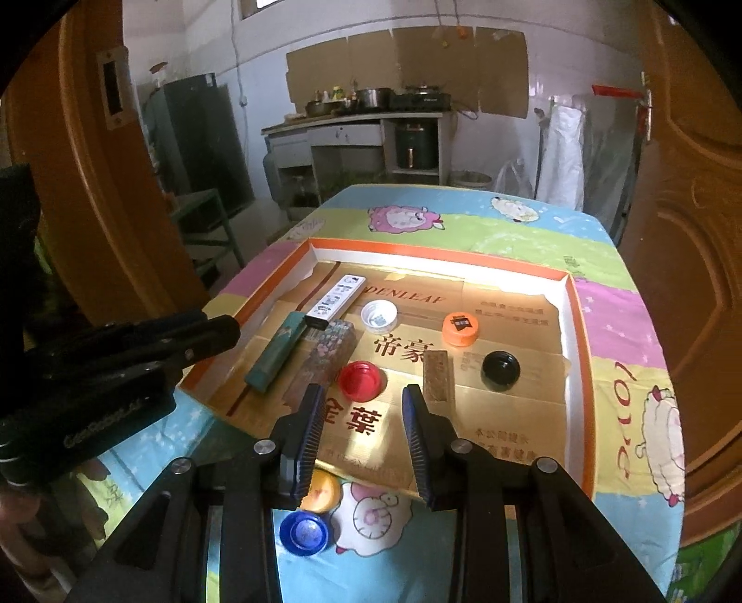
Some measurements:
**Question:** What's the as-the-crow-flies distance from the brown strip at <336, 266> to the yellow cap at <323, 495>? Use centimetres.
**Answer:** 25.2cm or so.

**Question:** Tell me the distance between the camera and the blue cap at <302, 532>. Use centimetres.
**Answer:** I'd say 13.5cm.

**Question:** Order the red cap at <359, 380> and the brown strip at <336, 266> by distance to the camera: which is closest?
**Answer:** Pretty sure it's the red cap.

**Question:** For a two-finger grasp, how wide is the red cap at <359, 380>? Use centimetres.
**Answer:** It measures about 3.2cm.

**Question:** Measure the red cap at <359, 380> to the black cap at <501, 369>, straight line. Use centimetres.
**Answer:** I'd say 10.4cm.

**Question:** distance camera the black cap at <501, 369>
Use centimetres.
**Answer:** 18.9cm, roughly.

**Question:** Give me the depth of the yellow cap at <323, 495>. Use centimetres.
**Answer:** The camera is 14.5cm from the yellow cap at <323, 495>.

